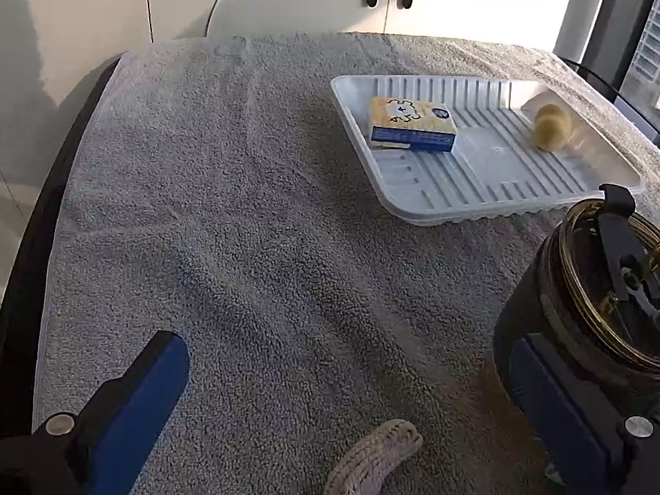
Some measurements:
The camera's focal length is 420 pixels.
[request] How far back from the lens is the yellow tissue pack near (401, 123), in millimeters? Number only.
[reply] 344
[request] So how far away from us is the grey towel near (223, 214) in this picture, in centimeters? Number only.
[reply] 28.7
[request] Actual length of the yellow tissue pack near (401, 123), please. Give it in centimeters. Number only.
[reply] 7.6
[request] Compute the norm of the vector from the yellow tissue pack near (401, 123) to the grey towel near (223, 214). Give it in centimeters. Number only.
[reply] 16.4
